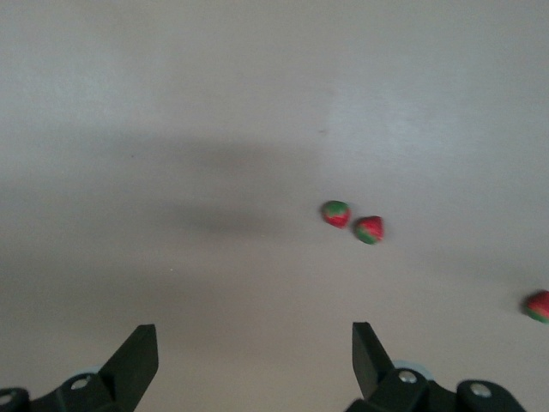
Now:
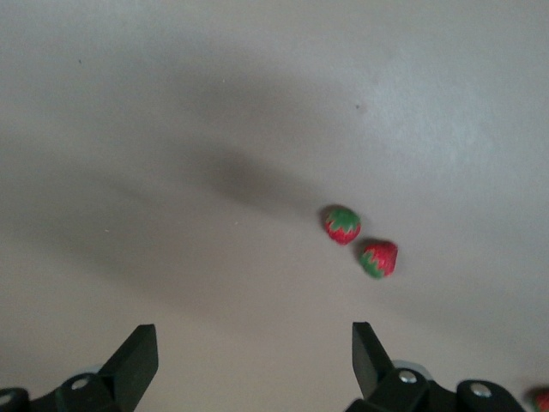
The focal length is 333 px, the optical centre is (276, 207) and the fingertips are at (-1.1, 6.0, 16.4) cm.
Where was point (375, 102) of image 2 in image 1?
[332, 125]
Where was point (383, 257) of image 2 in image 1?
[373, 228]
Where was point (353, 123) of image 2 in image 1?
[322, 142]
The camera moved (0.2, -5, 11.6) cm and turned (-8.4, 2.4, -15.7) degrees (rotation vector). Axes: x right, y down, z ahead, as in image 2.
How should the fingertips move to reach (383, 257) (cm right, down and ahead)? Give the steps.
In image 1: (373, 228)
Lens distortion: small
Without the rotation = (373, 228) rotated by (8.4, -2.4, 15.7) degrees = (355, 203)
Shift in y = 203 - 257 = -54 px
Pixels from centre = 203 - 207 = -4 px
Depth = (focal length × move down - pixels from centre × move ahead) / shift = (333 × (-5) - (-4) × 11.6) / (-54) = (-1665 - (-46.4)) / (-54) = -1618.6 / (-54) = 30.0 cm
Right of the camera = (x - centre x) × depth / focal length = (383 - 276) × 30.0 / 333 = 9.6 cm
Down from the camera = (y - centre y) × depth / focal length = (257 - 207) × 30.0 / 333 = 4.5 cm
Offset = (right, down, depth) - fingertips = (9.6, 4.5, 30.0) - (-1.1, 6.0, 16.4) = (10.7, -1.5, 13.6) cm
Between the fingers? no
